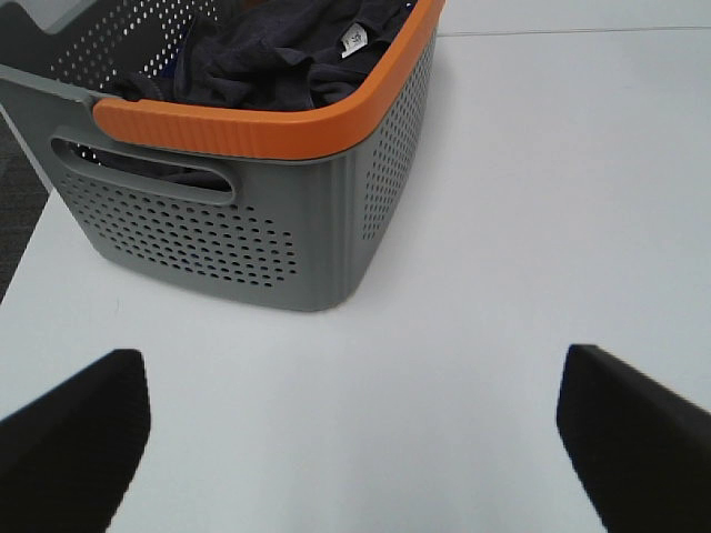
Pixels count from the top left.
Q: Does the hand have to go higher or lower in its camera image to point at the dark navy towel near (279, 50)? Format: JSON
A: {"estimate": "up"}
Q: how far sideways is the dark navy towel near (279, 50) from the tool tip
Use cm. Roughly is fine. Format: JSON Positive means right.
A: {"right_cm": -6}
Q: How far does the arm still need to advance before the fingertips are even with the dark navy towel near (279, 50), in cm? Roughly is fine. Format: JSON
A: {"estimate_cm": 41}
